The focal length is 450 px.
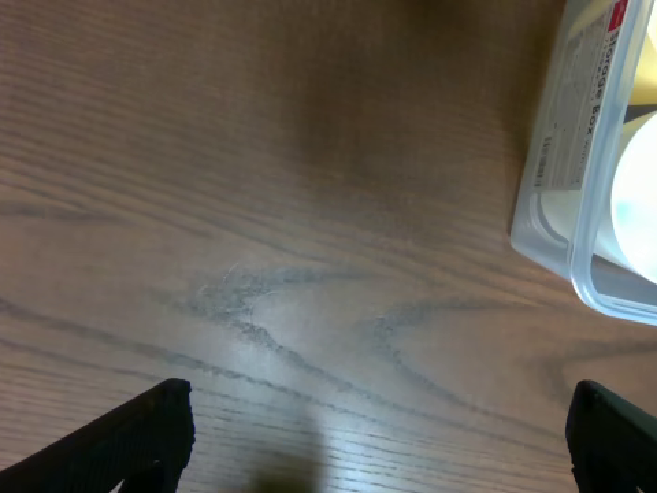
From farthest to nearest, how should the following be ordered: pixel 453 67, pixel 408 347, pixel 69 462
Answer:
pixel 408 347 > pixel 453 67 > pixel 69 462

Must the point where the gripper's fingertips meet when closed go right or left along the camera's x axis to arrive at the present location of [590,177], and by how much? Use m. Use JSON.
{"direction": "right", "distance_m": 0.084}

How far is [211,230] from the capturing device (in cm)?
25.5

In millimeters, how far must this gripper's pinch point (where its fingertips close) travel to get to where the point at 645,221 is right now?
152

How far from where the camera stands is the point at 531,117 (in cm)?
24.6

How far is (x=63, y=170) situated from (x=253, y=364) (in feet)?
0.48

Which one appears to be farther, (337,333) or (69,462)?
(337,333)

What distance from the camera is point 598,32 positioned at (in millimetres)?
168

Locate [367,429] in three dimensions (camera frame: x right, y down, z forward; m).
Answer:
(0.024, 0.112, 0.270)

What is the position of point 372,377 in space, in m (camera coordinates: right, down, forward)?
(0.027, 0.079, 0.266)

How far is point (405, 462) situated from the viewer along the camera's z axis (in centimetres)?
27.3

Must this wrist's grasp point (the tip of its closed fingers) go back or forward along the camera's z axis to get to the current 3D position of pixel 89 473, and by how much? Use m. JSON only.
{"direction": "back", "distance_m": 0.027}

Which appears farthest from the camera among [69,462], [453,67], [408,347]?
[408,347]

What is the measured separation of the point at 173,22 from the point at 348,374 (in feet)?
0.71

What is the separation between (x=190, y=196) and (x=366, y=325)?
0.12m

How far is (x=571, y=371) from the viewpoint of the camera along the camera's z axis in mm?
266

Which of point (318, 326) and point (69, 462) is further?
point (318, 326)

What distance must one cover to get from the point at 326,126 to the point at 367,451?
0.641 feet

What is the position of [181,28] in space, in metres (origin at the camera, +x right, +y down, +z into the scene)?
(-0.076, -0.114, 0.242)

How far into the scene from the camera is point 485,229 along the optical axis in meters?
0.26

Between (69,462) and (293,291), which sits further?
(293,291)

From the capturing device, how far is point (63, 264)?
0.847 feet

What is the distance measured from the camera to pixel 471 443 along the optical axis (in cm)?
27.2

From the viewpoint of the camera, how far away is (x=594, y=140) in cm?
14.8

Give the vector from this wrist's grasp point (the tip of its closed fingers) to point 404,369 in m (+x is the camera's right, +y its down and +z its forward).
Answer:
(0.037, 0.039, 0.171)

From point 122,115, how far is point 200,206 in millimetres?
61

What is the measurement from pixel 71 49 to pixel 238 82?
0.09 m
